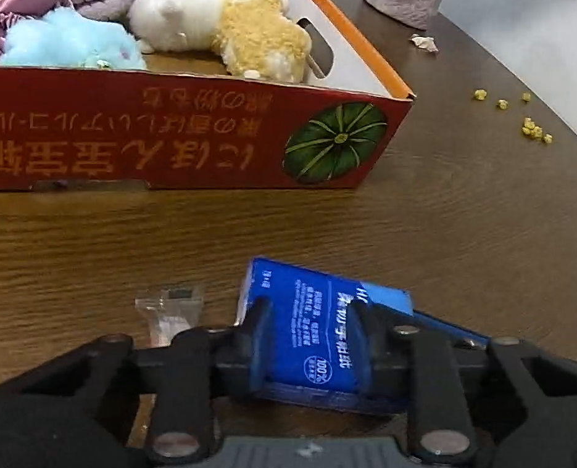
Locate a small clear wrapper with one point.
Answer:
(169,309)

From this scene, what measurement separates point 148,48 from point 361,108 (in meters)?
0.168

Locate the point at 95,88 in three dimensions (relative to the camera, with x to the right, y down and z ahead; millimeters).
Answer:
(-76, -56, 163)

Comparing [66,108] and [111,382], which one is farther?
[66,108]

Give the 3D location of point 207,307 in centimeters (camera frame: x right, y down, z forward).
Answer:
(-3.5, 3.2, 19.4)

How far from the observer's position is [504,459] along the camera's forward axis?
0.179 ft

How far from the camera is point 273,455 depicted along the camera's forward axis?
6.0cm

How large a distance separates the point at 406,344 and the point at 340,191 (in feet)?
0.603

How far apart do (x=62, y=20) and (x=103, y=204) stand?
4.34 inches

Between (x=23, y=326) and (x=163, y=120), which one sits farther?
(x=163, y=120)

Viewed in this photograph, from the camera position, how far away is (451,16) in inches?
29.73

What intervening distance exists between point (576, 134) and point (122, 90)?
2.171 feet

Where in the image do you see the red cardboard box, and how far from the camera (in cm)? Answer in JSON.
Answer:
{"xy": [116, 149], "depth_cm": 19.4}

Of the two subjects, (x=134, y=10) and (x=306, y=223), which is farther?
(x=134, y=10)

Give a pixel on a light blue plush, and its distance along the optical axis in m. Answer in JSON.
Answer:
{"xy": [67, 41], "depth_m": 0.204}

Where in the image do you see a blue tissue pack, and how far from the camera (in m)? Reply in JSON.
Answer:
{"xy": [314, 334], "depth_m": 0.153}

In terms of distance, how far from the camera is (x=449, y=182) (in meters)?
0.335

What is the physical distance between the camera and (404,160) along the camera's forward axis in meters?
0.331

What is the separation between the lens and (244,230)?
230 millimetres

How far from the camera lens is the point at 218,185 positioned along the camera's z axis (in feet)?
0.784

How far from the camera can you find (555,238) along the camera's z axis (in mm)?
344
